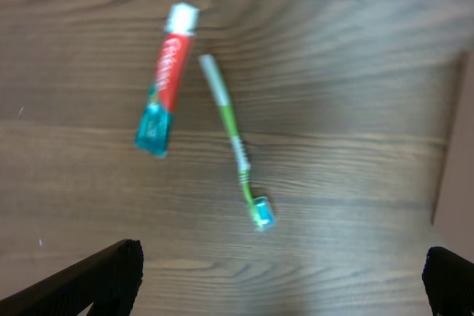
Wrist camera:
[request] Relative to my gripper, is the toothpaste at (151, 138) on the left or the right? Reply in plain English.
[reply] To grasp the toothpaste at (151, 138), the jaws have to slide left.
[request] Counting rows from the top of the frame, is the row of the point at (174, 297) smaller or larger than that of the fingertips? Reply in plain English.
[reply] The row number is larger for the point at (174, 297).
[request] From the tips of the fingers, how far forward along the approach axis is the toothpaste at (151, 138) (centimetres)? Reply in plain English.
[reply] The along-axis distance from the fingertips to the toothpaste at (151, 138) works out to 20 cm.
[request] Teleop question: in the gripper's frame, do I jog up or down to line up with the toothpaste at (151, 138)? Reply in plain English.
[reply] To aim directly at the toothpaste at (151, 138), the end effector must shift, in its own frame, down.
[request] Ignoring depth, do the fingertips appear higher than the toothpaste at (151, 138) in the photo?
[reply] No.
